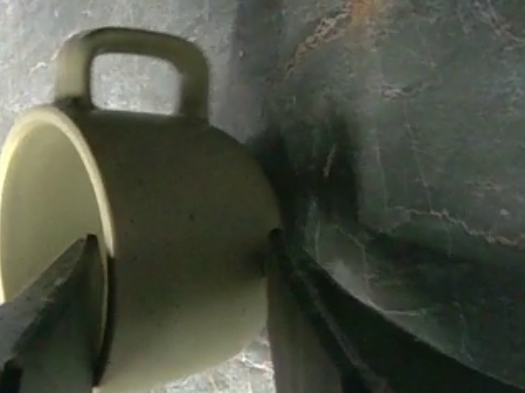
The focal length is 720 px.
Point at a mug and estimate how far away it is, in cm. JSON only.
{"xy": [146, 179], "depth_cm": 13.9}
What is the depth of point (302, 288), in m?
0.113
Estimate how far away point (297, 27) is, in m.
0.166
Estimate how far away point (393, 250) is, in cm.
14.2
